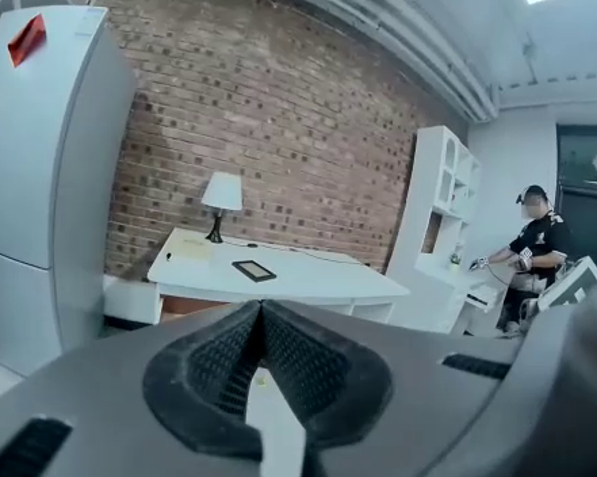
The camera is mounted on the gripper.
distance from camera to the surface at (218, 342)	7.5 centimeters.
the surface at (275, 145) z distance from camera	115.3 centimeters.
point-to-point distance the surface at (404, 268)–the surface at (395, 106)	138.5 centimeters.
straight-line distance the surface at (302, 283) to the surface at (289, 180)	69.1 centimeters.
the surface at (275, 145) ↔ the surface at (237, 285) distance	87.5 centimeters.
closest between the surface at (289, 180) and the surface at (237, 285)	The surface at (237, 285).
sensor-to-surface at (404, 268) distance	172.6 centimeters.
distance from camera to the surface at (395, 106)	152.5 centimeters.
